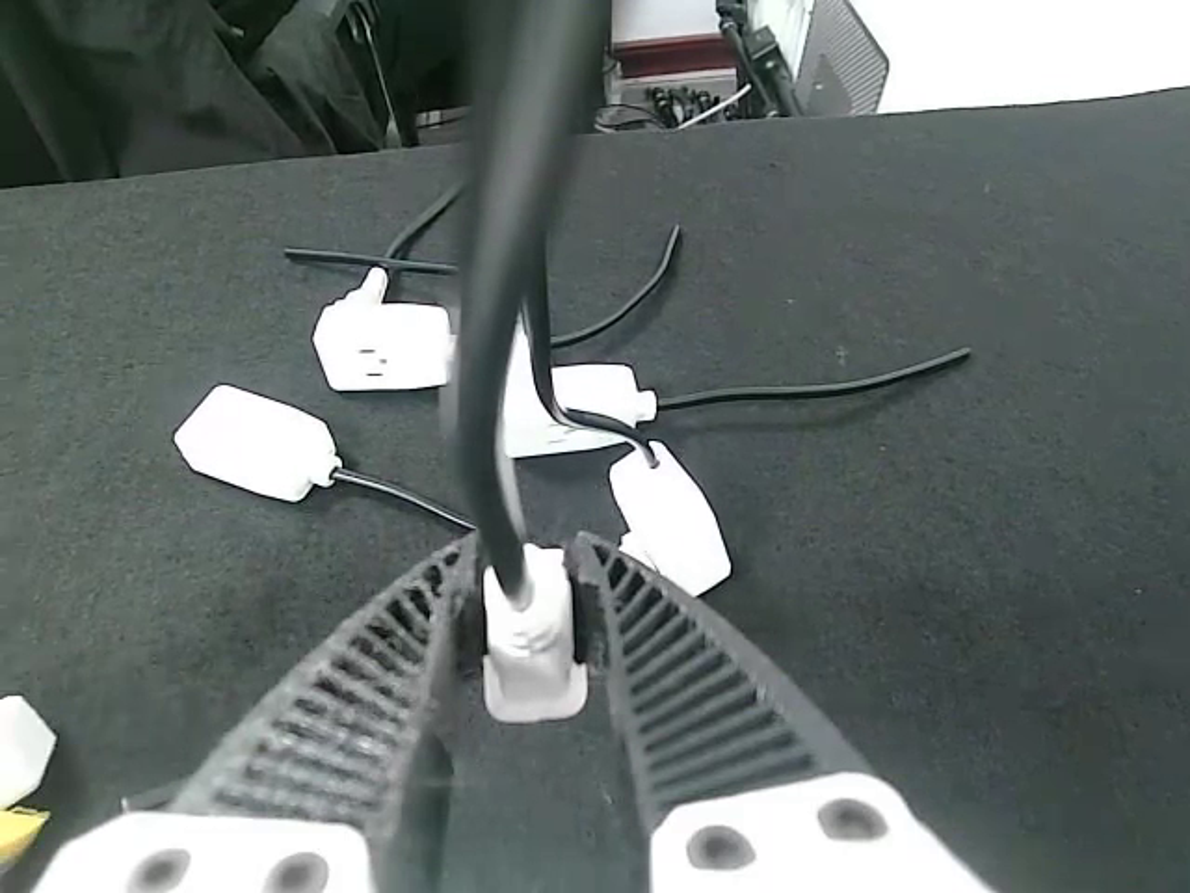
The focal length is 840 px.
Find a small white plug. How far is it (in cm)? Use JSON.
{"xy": [534, 655], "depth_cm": 12.3}
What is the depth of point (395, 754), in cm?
9.0
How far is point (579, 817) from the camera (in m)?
0.229
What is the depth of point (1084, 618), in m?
0.258
